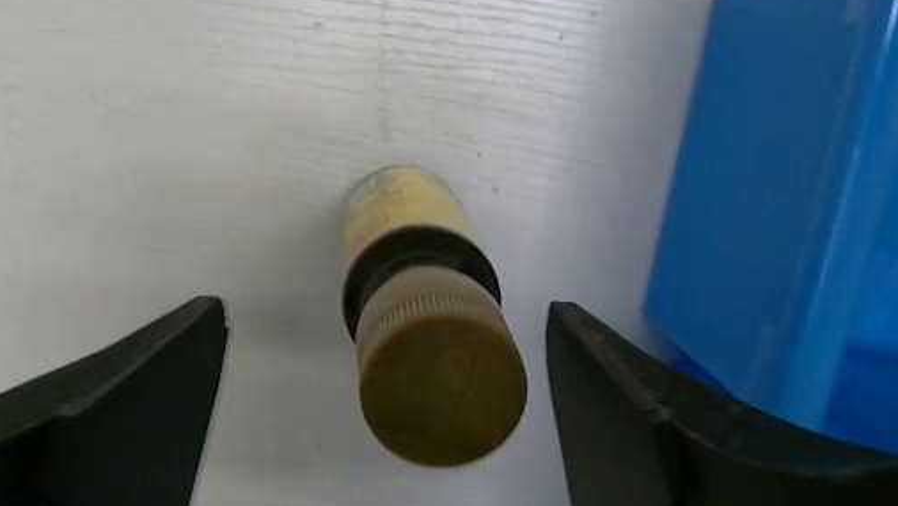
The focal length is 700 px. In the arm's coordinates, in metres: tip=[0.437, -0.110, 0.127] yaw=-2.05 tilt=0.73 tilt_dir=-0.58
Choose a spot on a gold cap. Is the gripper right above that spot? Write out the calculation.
Gold cap: pixel (439, 354)
Spot straight below the gripper: (382, 315)
Gap right in the picture ≈ 0.007 m
Gap up in the picture ≈ 0.004 m
Picture right, in the arm's axes = (cos(yaw), sin(yaw)) = (cos(-2.05), sin(-2.05)) = (-0.461, -0.887)
Picture up, in the arm's axes = (-sin(yaw), cos(yaw)) = (0.887, -0.461)
Move = gap right × picture right + gap up × picture up = 0.007 × (-0.461, -0.887) + 0.004 × (0.887, -0.461) = (0.000, -0.008) m
Goal = tip + move = (0.437, -0.110) + (0.000, -0.008) = (0.437, -0.118) m
Distance to move = √(0.000² + (-0.008)²) = 0.008 m
Lined up (within 0.02 m)? 0.008 < 0.02, so yes
